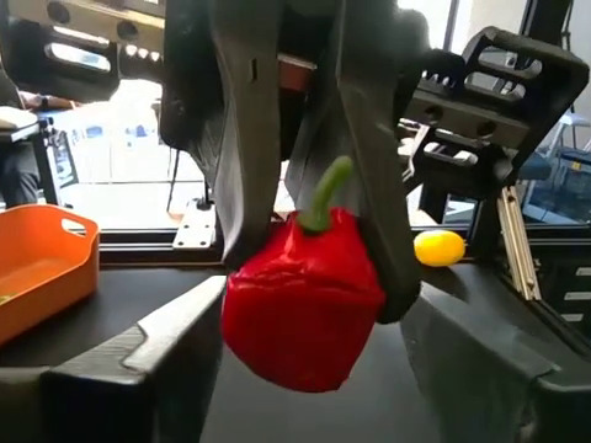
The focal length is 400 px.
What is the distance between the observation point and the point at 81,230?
465 mm

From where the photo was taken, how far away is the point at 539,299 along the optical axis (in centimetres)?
48.4

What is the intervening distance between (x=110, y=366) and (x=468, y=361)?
0.062 m

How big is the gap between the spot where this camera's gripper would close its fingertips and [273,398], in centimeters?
25.9

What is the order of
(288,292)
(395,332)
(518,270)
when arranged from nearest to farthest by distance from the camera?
(288,292)
(395,332)
(518,270)

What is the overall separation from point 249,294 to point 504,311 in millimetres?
466

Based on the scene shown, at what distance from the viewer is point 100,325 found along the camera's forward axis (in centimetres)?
40.2

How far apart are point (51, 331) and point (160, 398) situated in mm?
409

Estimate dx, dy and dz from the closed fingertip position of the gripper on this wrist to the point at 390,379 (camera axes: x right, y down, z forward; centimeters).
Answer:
(7.9, 12.2, 24.9)

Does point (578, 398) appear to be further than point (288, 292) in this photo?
No

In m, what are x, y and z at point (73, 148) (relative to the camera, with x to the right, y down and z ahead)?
(-1.236, -0.407, 2.156)

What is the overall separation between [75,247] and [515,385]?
1.686 ft

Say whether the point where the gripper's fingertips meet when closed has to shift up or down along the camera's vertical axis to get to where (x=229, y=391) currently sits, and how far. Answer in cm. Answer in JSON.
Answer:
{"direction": "down", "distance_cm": 12.6}

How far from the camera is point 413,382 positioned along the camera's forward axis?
0.359 m

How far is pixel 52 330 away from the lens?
39.3 cm

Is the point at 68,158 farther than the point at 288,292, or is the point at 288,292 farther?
the point at 68,158

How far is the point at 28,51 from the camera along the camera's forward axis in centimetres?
12.2

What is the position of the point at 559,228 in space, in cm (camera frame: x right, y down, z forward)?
(41.1, 1.1, 63.4)

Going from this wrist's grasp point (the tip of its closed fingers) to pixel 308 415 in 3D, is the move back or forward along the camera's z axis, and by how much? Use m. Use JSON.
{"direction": "forward", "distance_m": 0.209}

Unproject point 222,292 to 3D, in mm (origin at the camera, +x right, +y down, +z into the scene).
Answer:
(-18, 17, 96)

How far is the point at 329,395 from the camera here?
0.338 m

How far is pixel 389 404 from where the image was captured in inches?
13.16

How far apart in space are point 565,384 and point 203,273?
47.3 cm

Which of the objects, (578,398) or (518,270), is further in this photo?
(518,270)

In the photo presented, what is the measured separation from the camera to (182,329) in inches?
2.83

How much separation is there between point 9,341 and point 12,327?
2.2cm

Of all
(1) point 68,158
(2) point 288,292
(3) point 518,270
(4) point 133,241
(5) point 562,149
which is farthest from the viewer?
(5) point 562,149
